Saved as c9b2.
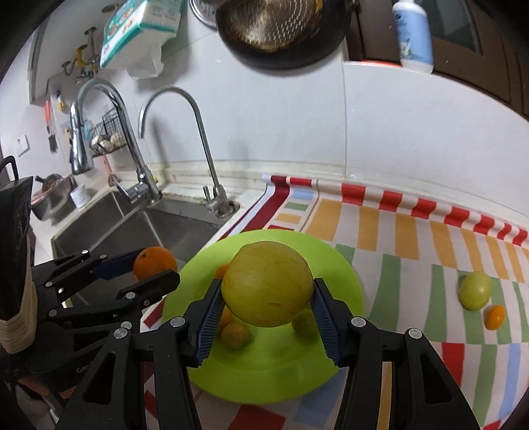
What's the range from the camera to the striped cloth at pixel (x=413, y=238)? 25.6 cm.
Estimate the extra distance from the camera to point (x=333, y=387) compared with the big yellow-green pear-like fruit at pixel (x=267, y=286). 4.2 cm.
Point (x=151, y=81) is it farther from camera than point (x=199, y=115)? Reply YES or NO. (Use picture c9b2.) YES.
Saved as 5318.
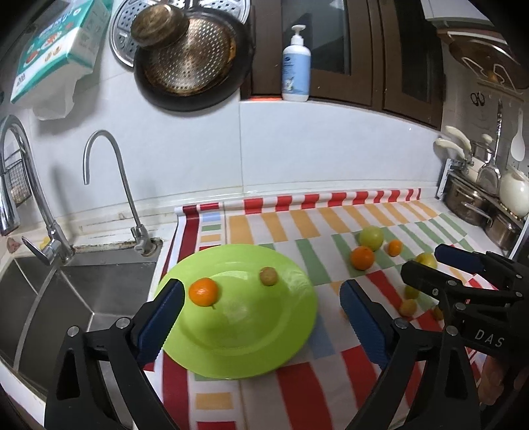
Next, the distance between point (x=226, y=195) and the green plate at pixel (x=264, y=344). 33.0 cm.
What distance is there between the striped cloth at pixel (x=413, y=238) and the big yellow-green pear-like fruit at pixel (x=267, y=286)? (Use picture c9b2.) 27.8 cm.
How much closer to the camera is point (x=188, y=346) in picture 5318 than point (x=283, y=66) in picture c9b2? 5.7 cm.
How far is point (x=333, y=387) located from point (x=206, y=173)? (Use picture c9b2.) 48.9 cm.
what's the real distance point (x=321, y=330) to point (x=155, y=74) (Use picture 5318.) 47.6 cm.
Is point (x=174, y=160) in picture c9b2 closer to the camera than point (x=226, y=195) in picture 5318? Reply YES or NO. NO.
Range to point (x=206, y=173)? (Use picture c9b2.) 47.8 cm.
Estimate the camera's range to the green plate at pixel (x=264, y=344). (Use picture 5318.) 20.5 cm.
